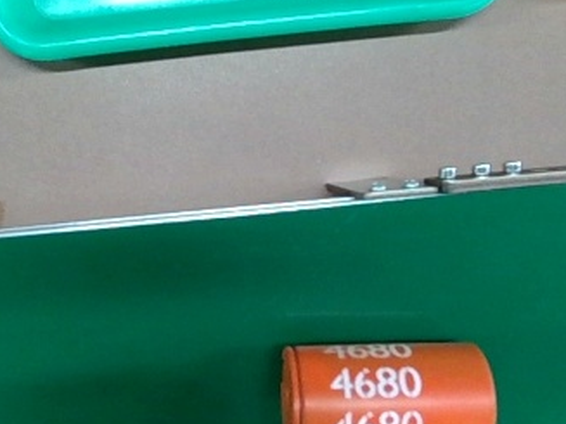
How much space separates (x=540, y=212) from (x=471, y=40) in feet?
0.35

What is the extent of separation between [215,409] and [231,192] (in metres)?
0.12

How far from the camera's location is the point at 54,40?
313 millimetres

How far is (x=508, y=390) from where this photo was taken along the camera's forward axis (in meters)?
0.31

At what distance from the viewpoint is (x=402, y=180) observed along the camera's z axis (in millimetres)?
367

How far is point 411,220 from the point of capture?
29.6cm

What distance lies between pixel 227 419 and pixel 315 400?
0.06m

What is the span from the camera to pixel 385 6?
0.33 metres

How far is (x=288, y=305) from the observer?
0.29 m

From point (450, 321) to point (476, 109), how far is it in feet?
0.40

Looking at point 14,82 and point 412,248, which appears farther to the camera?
point 14,82

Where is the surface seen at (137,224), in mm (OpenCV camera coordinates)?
(-62, 5, 281)

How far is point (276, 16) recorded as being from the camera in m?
0.33

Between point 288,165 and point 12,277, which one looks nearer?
point 12,277

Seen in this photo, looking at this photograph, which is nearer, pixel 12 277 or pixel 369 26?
pixel 12 277

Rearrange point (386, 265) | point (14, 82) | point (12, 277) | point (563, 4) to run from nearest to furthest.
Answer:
point (12, 277), point (386, 265), point (14, 82), point (563, 4)

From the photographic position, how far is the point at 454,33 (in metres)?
0.36

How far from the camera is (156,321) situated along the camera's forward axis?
28.7cm

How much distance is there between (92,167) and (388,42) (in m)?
0.17

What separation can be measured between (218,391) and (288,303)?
0.166 ft

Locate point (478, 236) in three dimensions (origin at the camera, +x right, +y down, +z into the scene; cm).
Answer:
(8.3, 1.1, 30.2)

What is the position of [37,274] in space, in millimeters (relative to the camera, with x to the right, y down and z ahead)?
(-106, 27, 278)

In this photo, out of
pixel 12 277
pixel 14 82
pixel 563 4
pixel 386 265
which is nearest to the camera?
pixel 12 277
